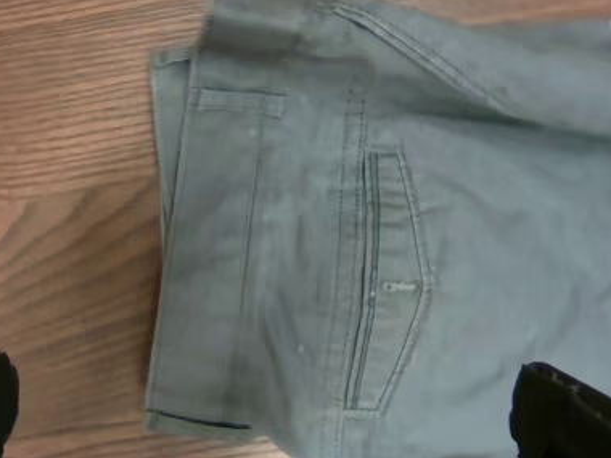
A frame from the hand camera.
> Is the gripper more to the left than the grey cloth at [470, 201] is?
Yes
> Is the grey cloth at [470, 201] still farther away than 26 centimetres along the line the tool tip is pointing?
No
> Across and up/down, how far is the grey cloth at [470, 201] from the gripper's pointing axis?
Right 11.0 centimetres, down 5.4 centimetres
